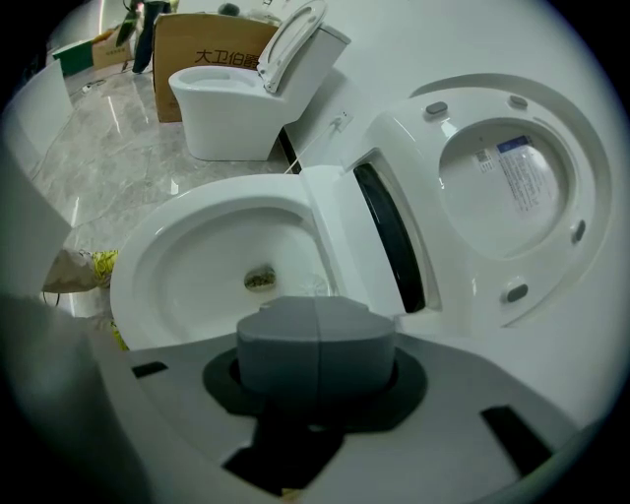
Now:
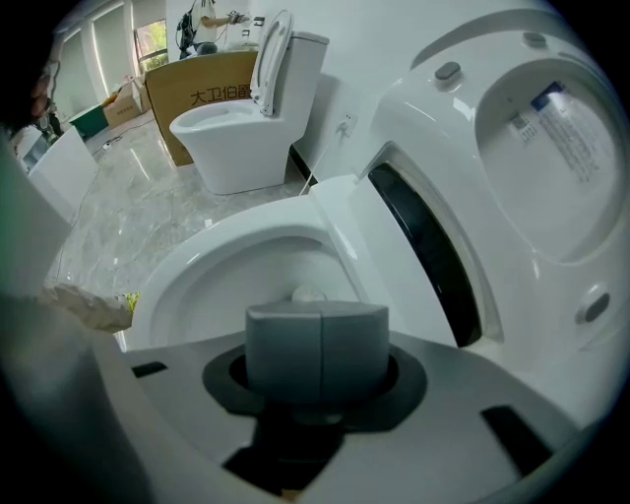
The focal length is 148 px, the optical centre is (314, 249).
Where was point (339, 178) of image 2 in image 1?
[327, 167]
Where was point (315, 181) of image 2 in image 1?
[299, 165]
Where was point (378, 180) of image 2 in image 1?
[361, 177]
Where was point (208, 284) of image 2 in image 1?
[192, 241]
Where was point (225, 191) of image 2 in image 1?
[207, 157]
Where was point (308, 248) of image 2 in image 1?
[289, 222]
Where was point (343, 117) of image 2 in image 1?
[339, 113]
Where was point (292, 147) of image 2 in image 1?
[283, 128]
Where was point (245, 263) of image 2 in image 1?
[230, 226]
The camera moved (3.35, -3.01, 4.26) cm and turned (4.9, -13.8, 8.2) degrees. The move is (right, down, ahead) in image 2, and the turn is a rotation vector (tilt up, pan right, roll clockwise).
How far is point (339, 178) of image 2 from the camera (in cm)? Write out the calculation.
Same point in image 1: (327, 167)
Lens distortion: too large to triangulate
Depth ≈ 27.1 cm
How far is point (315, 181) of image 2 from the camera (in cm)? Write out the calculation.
Same point in image 1: (299, 165)
Lens distortion: too large to triangulate
Depth ≈ 77.9 cm
